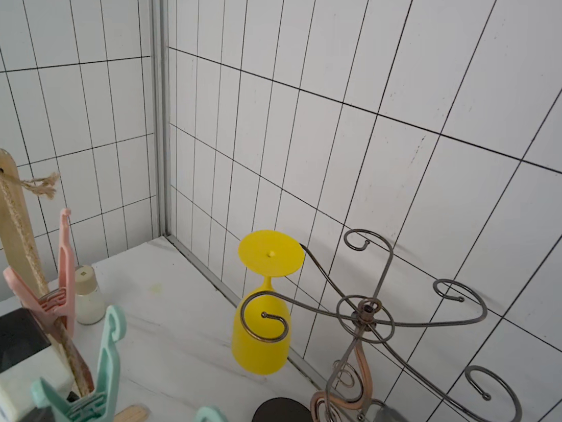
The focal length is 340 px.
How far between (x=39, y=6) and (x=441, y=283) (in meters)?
0.764

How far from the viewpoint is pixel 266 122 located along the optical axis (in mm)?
614

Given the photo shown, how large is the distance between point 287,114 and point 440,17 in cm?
23.5

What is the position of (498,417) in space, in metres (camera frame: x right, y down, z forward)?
(0.265, 0.242, 0.479)

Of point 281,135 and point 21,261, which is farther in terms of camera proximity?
point 281,135

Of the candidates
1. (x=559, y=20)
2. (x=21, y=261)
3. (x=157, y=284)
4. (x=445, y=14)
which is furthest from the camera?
(x=157, y=284)

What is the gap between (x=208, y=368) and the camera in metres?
0.632

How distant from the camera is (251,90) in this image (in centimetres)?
61.9

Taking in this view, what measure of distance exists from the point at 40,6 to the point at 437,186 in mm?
693

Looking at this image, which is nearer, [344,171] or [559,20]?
[559,20]

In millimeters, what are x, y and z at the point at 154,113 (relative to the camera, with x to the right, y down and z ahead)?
(-318, -227, 821)

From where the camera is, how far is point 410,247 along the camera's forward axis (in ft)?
1.635

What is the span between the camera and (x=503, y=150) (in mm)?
403

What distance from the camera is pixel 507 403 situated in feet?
1.535

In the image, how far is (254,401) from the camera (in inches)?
23.62

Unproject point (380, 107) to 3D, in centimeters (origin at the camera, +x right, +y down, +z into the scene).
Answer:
(11.8, -12.1, 47.5)

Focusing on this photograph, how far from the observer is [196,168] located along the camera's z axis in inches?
31.55

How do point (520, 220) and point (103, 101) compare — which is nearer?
point (520, 220)

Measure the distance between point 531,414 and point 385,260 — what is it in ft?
0.730

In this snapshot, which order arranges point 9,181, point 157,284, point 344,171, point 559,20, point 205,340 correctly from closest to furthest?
1. point 9,181
2. point 559,20
3. point 344,171
4. point 205,340
5. point 157,284

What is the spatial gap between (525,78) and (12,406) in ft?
1.507

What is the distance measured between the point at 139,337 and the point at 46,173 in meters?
0.387

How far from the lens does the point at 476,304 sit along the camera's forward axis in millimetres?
461
